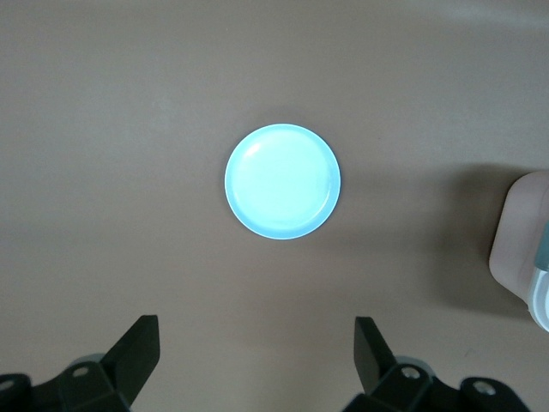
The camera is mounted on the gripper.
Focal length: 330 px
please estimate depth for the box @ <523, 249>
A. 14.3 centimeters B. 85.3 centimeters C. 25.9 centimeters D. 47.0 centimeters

D. 47.0 centimeters

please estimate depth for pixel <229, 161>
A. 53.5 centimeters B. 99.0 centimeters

A. 53.5 centimeters

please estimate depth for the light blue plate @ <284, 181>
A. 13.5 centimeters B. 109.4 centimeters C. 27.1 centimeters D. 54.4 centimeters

D. 54.4 centimeters

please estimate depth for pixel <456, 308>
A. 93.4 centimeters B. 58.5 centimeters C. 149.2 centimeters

B. 58.5 centimeters

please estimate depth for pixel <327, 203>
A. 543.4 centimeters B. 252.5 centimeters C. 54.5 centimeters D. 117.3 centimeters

C. 54.5 centimeters

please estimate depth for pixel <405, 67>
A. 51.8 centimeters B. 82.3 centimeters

A. 51.8 centimeters

